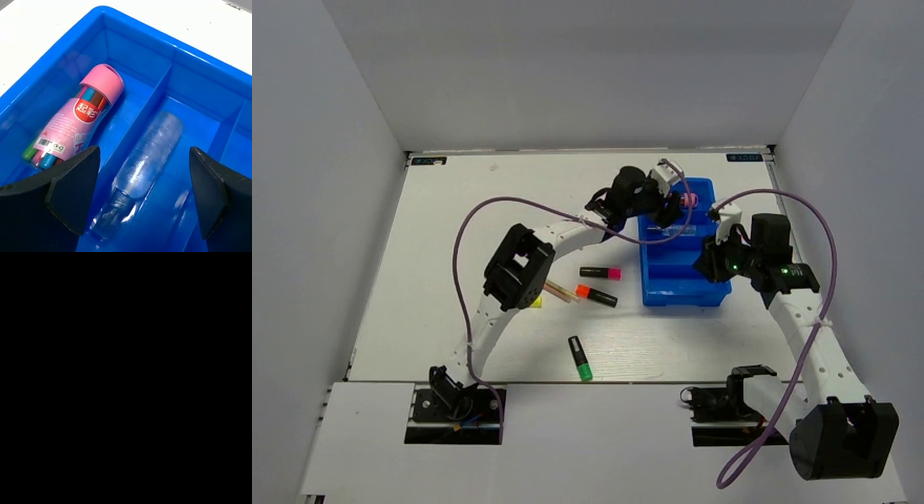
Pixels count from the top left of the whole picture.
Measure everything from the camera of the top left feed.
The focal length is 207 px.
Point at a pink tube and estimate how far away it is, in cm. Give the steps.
Pixel: (73, 123)
Edges: (39, 168), (116, 72)
Span in the image = sqrt((116 - 39)**2 + (168 - 72)**2) = 123 px
True span ~ 12.0 cm
Distance = focal length * true span / span in the image = 207 * 12.0 / 123 = 20.2 cm
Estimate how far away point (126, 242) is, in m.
0.197
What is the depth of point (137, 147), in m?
0.224
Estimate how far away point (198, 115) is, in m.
0.255
